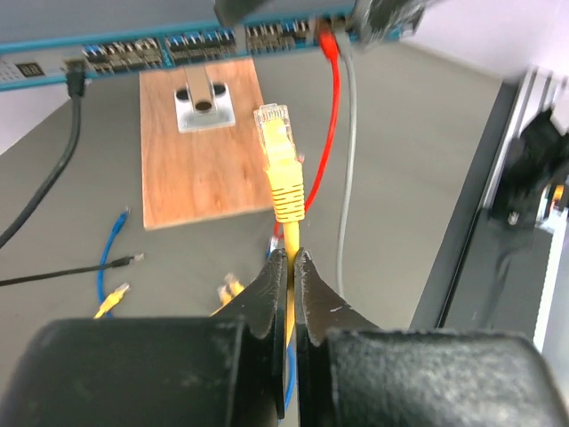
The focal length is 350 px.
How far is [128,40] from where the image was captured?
0.922 ft

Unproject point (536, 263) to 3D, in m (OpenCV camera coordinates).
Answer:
(0.376, 0.075, 0.522)

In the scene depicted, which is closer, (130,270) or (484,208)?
(130,270)

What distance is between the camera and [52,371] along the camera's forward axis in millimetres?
31

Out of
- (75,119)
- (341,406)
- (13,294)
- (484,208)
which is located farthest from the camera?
(484,208)

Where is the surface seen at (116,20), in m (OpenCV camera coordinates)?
(-0.142, -0.160, 0.282)

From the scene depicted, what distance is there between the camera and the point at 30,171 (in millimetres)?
562

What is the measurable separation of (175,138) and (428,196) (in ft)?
1.442

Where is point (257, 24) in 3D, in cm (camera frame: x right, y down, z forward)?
(-2.7, -16.3, 29.7)

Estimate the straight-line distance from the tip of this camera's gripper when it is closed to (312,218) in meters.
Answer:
0.400

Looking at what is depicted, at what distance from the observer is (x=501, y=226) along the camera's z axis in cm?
55.2

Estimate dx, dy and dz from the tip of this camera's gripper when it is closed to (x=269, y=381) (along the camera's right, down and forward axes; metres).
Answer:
(-0.004, 0.008, -0.093)

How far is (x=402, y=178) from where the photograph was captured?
592mm

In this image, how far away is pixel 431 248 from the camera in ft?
1.755

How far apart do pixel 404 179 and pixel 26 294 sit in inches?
23.47

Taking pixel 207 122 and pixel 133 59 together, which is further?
pixel 207 122

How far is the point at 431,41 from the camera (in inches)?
30.31

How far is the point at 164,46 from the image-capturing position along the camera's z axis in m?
0.293

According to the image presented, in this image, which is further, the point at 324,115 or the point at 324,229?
the point at 324,115

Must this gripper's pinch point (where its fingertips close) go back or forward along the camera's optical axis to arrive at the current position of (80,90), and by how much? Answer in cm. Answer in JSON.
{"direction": "forward", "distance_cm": 13.3}

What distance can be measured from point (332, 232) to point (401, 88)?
357 millimetres

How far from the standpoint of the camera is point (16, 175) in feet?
1.827

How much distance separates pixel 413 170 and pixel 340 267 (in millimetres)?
230

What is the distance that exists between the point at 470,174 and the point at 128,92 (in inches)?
25.39

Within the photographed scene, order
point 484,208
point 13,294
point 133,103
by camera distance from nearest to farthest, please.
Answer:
point 13,294, point 484,208, point 133,103

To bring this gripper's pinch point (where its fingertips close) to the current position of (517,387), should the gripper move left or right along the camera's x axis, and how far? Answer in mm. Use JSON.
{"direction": "right", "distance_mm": 19}

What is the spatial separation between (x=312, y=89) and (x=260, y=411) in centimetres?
68.1
